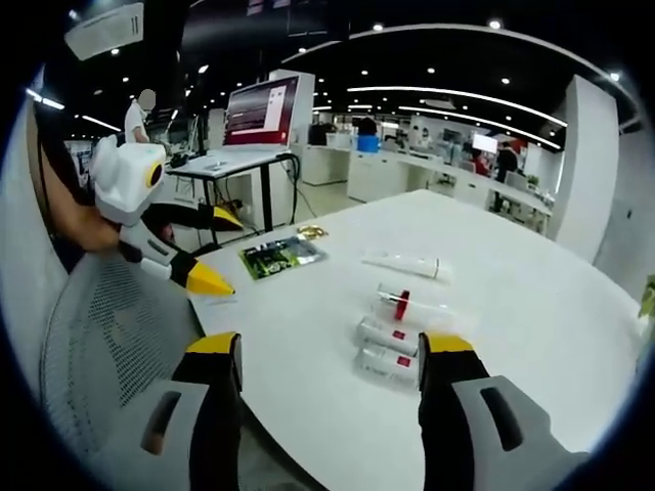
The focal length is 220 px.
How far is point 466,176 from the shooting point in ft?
6.854

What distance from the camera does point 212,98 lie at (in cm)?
398.7

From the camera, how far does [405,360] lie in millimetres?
205

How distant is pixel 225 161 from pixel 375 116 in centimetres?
558.0

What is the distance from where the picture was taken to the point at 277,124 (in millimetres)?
548

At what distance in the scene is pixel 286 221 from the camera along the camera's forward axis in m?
2.344

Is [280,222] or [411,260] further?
[280,222]

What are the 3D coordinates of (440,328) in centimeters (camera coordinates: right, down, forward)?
(16.7, 13.2, 27.6)

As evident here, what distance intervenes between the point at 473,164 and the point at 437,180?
59.74 inches

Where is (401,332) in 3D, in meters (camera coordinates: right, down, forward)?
(0.090, 0.115, 0.243)

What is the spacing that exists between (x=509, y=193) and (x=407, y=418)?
2612mm

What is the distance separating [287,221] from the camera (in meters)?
2.385

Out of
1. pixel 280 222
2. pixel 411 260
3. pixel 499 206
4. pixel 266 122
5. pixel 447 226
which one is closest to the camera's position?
pixel 411 260

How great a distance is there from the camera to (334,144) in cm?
330.0

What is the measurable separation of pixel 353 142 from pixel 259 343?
3.374 m

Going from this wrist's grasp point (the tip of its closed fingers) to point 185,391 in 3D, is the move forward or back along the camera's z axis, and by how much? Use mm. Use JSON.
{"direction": "back", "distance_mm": 77}

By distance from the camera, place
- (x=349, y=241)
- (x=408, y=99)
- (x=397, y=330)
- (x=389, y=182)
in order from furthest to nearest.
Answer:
(x=408, y=99), (x=389, y=182), (x=349, y=241), (x=397, y=330)

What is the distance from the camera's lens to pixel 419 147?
485.1cm

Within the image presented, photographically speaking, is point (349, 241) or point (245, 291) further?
point (349, 241)

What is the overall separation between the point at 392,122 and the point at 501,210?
135.57 inches

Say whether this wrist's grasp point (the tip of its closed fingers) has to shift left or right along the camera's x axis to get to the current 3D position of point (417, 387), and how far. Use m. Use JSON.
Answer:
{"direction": "right", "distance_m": 0.091}

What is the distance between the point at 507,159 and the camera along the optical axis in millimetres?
2725

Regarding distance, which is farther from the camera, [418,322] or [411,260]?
[411,260]

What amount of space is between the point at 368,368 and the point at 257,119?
0.706 metres

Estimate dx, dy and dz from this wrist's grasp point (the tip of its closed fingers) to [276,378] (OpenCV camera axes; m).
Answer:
(-0.071, 0.101, 0.077)

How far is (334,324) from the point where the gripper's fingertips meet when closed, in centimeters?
17.1

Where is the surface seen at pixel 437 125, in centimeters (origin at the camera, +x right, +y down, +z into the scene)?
(280.5, -302.5, 453.7)
